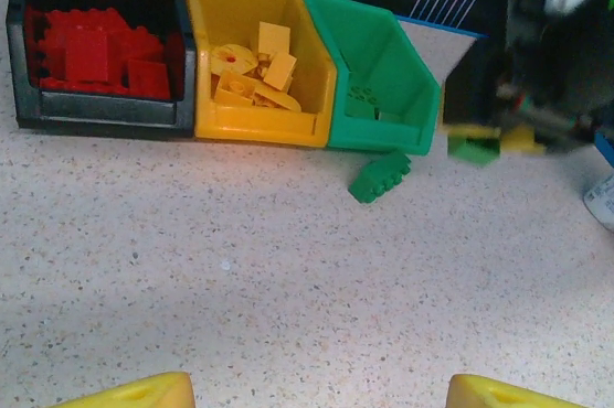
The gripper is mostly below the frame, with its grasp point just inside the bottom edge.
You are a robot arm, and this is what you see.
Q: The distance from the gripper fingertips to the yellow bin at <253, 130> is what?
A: 30.5 cm
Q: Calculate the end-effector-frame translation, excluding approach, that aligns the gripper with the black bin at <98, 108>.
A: Left 16.3 cm; up 1.7 cm
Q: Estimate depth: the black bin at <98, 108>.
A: 31.2 cm
